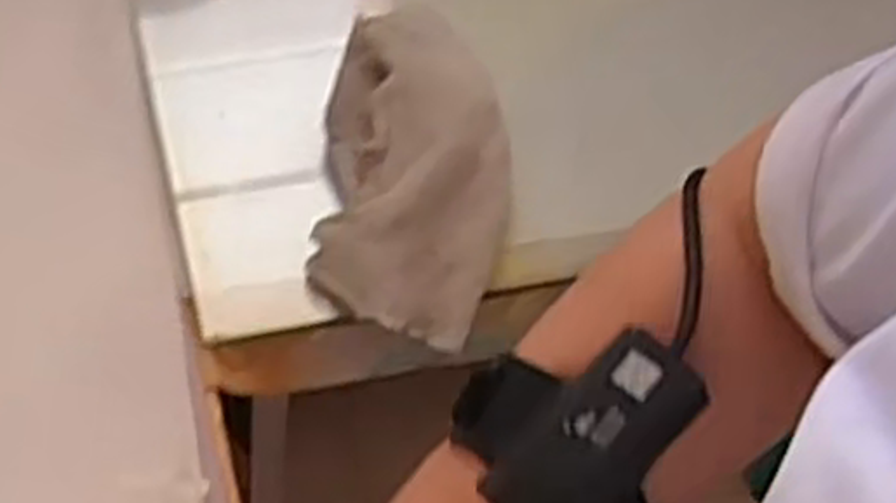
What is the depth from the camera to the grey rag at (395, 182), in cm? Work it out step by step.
Edges: (435, 13), (393, 335)
Physical span across the line of sight ≈ 14.7 cm
Apparent span = sqrt((435 - 393)^2 + (335 - 13)^2) = 325 px
Focal length ≈ 1260 px
Depth = focal length * physical span / apparent span = 1260 * 14.7 / 325 = 57.0 cm
